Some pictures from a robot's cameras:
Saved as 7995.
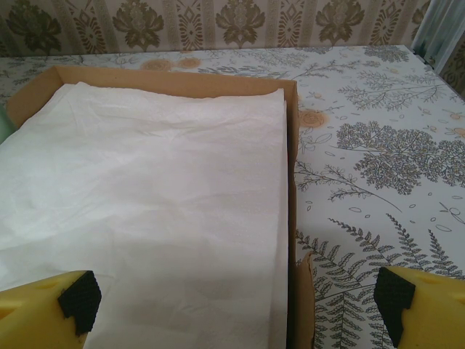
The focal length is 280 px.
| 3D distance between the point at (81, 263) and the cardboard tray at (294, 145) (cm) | 14 |
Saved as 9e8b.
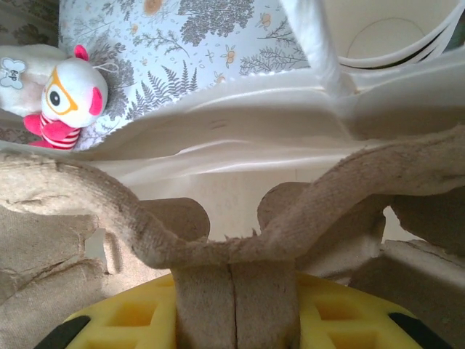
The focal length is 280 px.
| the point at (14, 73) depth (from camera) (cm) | 49 |
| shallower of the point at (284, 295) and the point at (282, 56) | point at (284, 295) |
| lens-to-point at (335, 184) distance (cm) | 6 |
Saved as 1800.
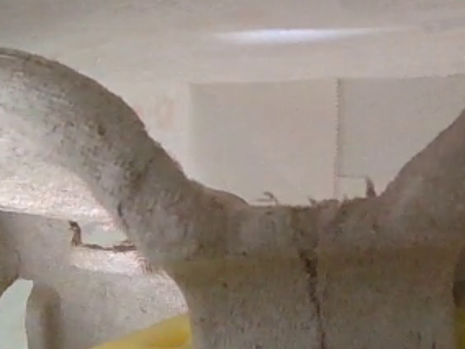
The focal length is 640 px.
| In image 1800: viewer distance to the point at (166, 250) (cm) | 7 |
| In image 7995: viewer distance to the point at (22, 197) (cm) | 17 |
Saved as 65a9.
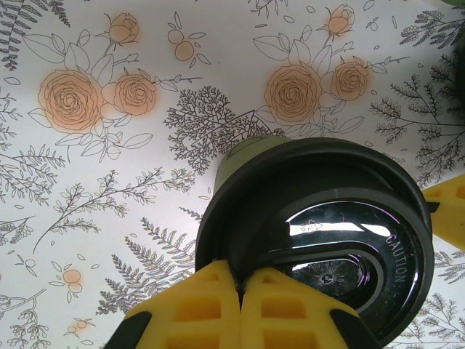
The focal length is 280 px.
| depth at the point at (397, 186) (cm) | 10 |
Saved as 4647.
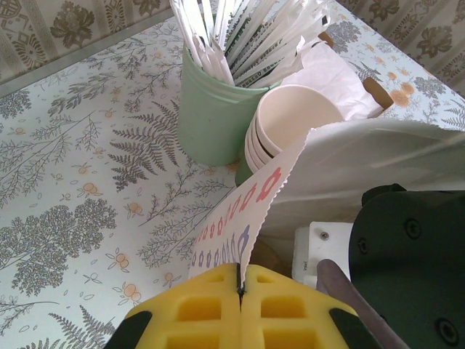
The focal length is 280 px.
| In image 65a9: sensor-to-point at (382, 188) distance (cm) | 9 |
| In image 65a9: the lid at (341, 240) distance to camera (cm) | 9 |
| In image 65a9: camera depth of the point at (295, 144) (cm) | 9 |
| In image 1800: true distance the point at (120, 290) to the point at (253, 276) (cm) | 5 |
